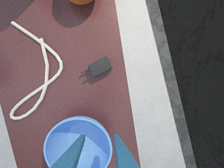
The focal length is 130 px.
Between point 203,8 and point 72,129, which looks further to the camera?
point 203,8

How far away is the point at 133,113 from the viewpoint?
26.3cm

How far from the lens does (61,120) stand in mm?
259

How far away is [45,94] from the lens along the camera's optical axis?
25.3cm

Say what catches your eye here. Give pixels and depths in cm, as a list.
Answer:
- bowl [92, 146]: 26.2 cm
- plug [99, 67]: 23.1 cm

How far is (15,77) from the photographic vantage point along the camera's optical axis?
248 mm

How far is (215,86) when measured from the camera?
559 mm

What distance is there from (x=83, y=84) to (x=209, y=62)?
1.854ft

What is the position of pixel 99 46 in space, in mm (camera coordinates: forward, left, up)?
(247, 25, 71)

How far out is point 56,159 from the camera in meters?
0.233

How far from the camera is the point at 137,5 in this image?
24.2 cm

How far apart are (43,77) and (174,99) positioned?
85.9cm

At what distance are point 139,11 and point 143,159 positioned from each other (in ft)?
0.978

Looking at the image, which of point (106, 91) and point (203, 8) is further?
point (203, 8)

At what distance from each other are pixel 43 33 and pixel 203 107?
77.7cm

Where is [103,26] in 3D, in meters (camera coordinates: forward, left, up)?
(0.244, 0.017, 0.109)

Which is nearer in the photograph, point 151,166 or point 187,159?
point 151,166

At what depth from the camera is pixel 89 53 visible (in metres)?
0.248
